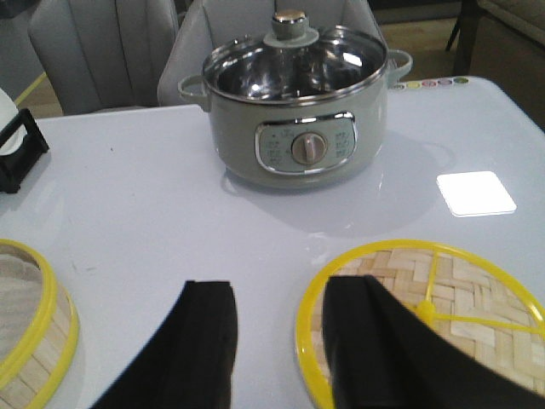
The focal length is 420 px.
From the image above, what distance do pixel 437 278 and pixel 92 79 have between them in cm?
137.8

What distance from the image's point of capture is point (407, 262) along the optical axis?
41.8cm

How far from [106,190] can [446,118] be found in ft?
1.747

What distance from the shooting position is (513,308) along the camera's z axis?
371 mm

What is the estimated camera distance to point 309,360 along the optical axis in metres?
0.359

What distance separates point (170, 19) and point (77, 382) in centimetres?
108.4

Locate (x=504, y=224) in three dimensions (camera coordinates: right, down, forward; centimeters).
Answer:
(26.9, 3.4, 48.4)

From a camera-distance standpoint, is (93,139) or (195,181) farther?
(93,139)

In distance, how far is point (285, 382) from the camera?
1.204ft

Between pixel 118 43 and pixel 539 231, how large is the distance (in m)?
1.327

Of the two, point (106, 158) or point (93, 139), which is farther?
point (93, 139)

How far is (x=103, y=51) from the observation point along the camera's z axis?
1395 millimetres

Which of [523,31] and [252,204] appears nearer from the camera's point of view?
[252,204]

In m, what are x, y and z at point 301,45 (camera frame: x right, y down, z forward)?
(0.039, -0.182, 0.514)

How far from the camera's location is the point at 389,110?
705 mm

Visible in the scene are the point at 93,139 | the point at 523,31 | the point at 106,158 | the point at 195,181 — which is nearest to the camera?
the point at 195,181

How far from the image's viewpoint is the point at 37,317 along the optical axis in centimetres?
36.0

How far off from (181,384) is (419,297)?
34.1 centimetres

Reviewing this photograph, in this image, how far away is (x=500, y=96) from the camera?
702 mm

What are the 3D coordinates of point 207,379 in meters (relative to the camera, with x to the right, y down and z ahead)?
(-0.011, 0.032, 0.073)

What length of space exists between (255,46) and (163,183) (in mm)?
233

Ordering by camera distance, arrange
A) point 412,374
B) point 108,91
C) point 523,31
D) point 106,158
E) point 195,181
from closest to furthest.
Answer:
point 412,374, point 195,181, point 106,158, point 523,31, point 108,91

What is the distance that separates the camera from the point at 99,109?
1496 mm
